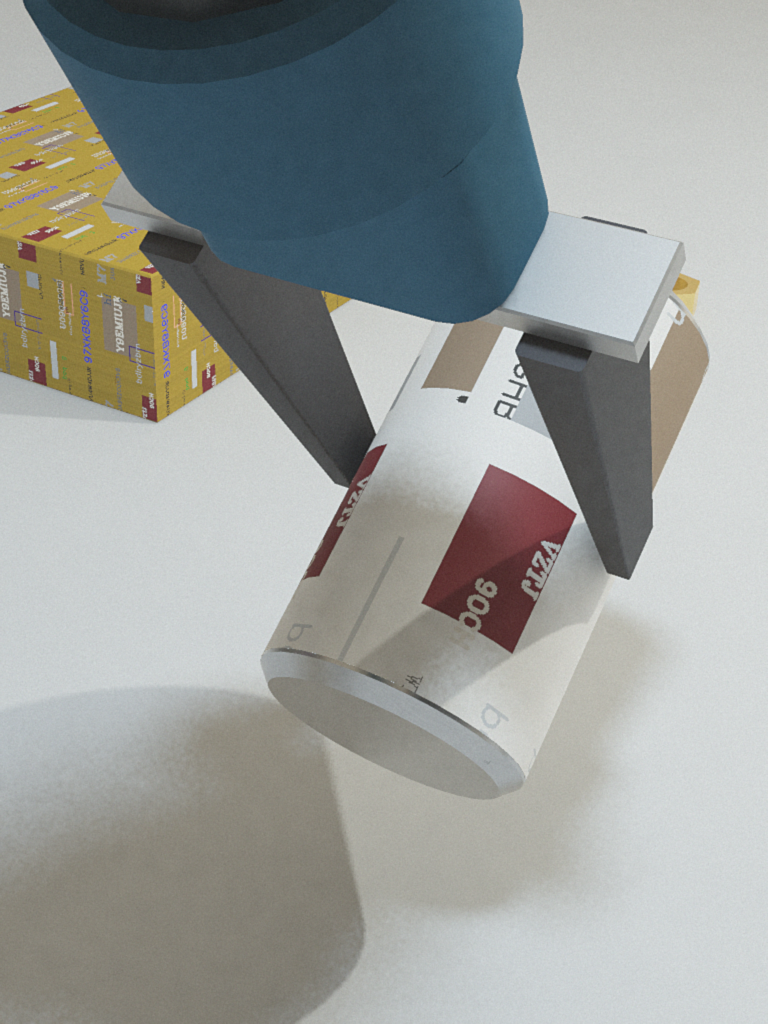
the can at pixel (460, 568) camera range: 0.348 m
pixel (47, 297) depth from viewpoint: 0.604 m
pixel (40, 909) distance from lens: 0.391 m
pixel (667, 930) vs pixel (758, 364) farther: pixel (758, 364)
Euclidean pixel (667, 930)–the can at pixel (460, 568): 0.112 m
